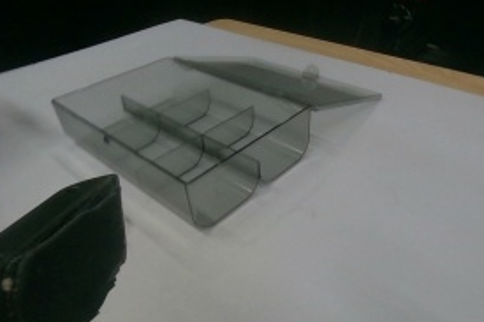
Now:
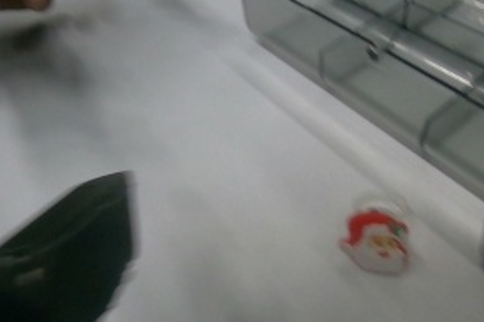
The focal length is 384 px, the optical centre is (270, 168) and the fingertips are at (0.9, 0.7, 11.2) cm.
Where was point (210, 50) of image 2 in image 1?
[42, 148]
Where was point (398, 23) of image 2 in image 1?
[161, 128]
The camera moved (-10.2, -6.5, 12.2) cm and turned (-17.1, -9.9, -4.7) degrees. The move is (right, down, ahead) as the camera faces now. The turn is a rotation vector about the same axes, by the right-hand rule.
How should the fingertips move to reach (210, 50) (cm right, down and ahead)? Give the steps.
Same point in image 1: (42, 148)
Lens distortion: small
Corrected for the turn = (42, 148) rotated by (17.1, 9.9, 4.7) degrees = (120, 18)
Disparity in x = 120 - 210 = -90 px
Pixels from centre = 120 - 270 = -150 px
Depth = (focal length * move right - pixels from centre * move ahead) / disparity = (384 * (-10.2) - (-150) * 12.2) / (-90) = (-3916.8 - (-1830)) / (-90) = -2086.8 / (-90) = 23.2 cm
Right of the camera = (x - centre x) * depth / focal length = (210 - 270) * 23.2 / 384 = -3.6 cm
Down from the camera = (y - centre y) * depth / focal length = (50 - 168) * 23.2 / 384 = -7.1 cm
Offset = (right, down, depth) - fingertips = (-3.6, -7.1, 23.2) - (0.9, 0.7, 11.2) = (-4.5, -7.8, 12.0) cm
Between the fingers? no
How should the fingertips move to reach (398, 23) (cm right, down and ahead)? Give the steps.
Same point in image 1: (161, 128)
Lens distortion: small
Corrected for the turn = (161, 128) rotated by (17.1, 9.9, 4.7) degrees = (233, 1)
Disparity in x = 233 - 398 = -165 px
Pixels from centre = 233 - 270 = -37 px
Depth = (focal length * move right - pixels from centre * move ahead) / disparity = (384 * (-10.2) - (-37) * 12.2) / (-165) = (-3916.8 - (-451.4)) / (-165) = -3465.4 / (-165) = 21.0 cm
Right of the camera = (x - centre x) * depth / focal length = (398 - 270) * 21.0 / 384 = 7.0 cm
Down from the camera = (y - centre y) * depth / focal length = (23 - 168) * 21.0 / 384 = -7.9 cm
Offset = (right, down, depth) - fingertips = (7.0, -7.9, 21.0) - (0.9, 0.7, 11.2) = (6.1, -8.6, 9.8) cm
Between the fingers? no
